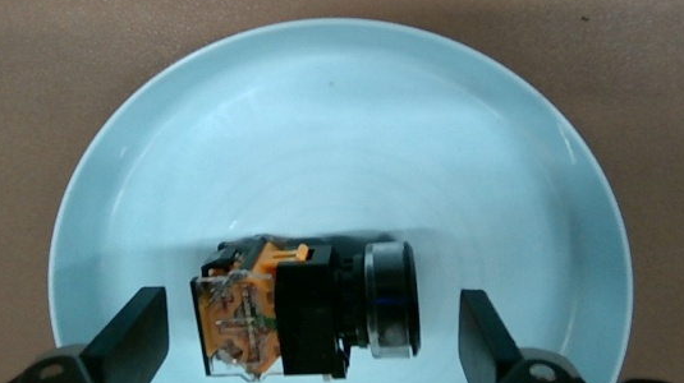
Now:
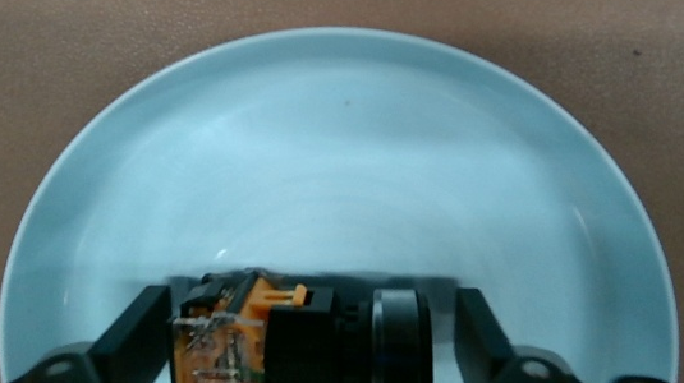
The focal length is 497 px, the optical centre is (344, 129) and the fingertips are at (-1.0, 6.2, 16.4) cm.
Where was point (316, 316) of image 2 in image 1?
[317, 268]
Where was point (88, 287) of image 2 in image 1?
[122, 262]
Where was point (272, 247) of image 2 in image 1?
[277, 214]
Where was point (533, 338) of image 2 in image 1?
[511, 282]
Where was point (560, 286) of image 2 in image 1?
[531, 233]
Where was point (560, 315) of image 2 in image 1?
[533, 258]
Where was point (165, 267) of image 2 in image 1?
[186, 239]
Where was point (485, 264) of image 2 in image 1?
[463, 216]
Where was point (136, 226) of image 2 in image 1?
[158, 206]
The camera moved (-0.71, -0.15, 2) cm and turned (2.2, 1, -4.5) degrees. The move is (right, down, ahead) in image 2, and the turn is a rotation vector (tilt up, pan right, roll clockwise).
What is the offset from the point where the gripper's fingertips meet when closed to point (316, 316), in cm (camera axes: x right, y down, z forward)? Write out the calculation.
Same point in image 1: (317, 268)
Lens distortion: small
With the camera's turn undone = (317, 268) rotated by (-2.2, -1, 4.5) degrees = (296, 286)
Disparity in y = 286 - 316 = -30 px
Pixels from centre = 286 - 129 = 157 px
Depth = (focal length * move down - pixels from centre * move ahead) / disparity = (497 * (-0.15) - 157 * 2) / (-30) = (-74.55 - 314) / (-30) = -388.55 / (-30) = 13.0 cm
Right of the camera = (x - centre x) * depth / focal length = (316 - 344) * 13.0 / 497 = -0.7 cm
Down from the camera = (y - centre y) * depth / focal length = (316 - 129) * 13.0 / 497 = 4.9 cm
Offset = (right, down, depth) - fingertips = (-0.7, 4.9, 13.0) - (-1.0, 6.2, 16.4) = (0.3, -1.3, -3.4) cm
Would closing now pinch that exact spot? maybe
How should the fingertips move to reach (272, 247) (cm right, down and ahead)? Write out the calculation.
Same point in image 1: (277, 214)
Lens distortion: small
With the camera's turn undone = (277, 214) rotated by (-2.2, -1, 4.5) degrees = (260, 228)
Disparity in y = 228 - 247 = -19 px
Pixels from centre = 228 - 129 = 99 px
Depth = (focal length * move down - pixels from centre * move ahead) / disparity = (497 * (-0.15) - 99 * 2) / (-19) = (-74.55 - 198) / (-19) = -272.55 / (-19) = 14.3 cm
Right of the camera = (x - centre x) * depth / focal length = (272 - 344) * 14.3 / 497 = -2.1 cm
Down from the camera = (y - centre y) * depth / focal length = (247 - 129) * 14.3 / 497 = 3.4 cm
Offset = (right, down, depth) - fingertips = (-2.1, 3.4, 14.3) - (-1.0, 6.2, 16.4) = (-1.1, -2.8, -2.1) cm
Would closing now pinch that exact spot? no
